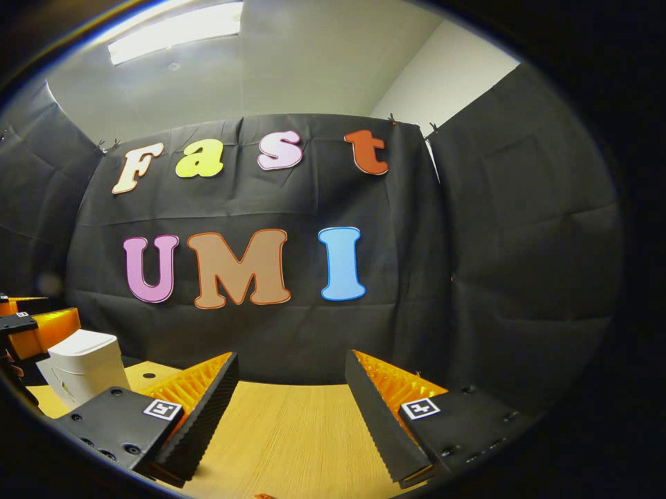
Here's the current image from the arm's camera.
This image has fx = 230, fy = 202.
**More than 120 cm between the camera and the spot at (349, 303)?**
no

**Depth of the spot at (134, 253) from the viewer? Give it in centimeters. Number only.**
63.9

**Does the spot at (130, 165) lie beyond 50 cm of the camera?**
yes

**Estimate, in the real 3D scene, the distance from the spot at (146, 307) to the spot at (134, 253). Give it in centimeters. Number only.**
25.1

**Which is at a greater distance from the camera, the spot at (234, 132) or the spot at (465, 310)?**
spot at (234, 132)

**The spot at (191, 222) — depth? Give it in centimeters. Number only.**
73.9

